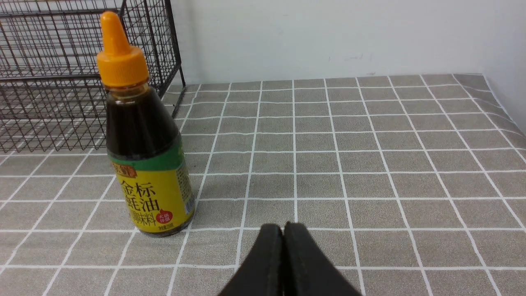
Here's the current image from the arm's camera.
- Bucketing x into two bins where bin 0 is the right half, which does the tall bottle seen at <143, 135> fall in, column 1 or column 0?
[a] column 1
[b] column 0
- a
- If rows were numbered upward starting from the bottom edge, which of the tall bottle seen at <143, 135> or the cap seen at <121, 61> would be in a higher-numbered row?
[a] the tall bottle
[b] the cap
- b
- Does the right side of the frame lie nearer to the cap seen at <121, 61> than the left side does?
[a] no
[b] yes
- a
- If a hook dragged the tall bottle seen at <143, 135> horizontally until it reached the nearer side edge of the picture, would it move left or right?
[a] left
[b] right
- a
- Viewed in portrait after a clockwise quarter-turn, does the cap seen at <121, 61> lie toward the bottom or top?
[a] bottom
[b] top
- b
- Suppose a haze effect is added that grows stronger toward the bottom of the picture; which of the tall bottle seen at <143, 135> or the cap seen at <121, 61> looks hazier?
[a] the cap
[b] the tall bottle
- b
